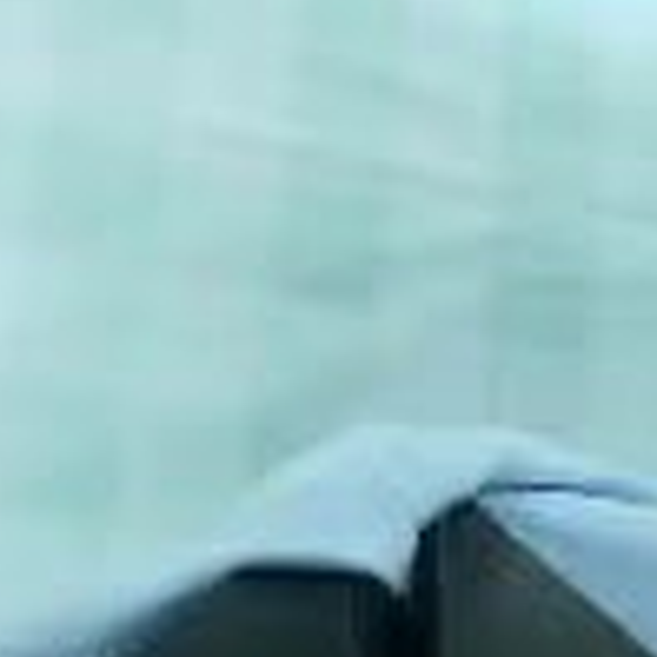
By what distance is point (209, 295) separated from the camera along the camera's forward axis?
49.3cm

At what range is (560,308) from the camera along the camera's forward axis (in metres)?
0.53

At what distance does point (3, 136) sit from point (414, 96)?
140 millimetres

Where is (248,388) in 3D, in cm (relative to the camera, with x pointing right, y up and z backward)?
(-2.4, -1.8, -48.8)

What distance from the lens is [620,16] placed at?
0.58 metres

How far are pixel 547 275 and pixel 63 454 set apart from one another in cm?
17.5

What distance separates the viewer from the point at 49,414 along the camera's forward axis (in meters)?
0.47

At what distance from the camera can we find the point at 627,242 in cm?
55.2

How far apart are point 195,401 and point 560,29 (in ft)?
0.66

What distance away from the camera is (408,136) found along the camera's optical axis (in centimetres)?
53.6

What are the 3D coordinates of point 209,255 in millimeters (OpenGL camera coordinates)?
(-37, 23, -497)

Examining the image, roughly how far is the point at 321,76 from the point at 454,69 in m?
0.05

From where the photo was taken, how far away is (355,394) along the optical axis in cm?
49.9

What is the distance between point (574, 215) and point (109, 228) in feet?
0.53

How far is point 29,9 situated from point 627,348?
8.84 inches

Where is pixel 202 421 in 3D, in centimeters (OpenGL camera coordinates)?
(-3.7, -2.8, -48.0)

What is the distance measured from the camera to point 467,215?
53.3cm

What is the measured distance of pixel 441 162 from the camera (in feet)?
1.76
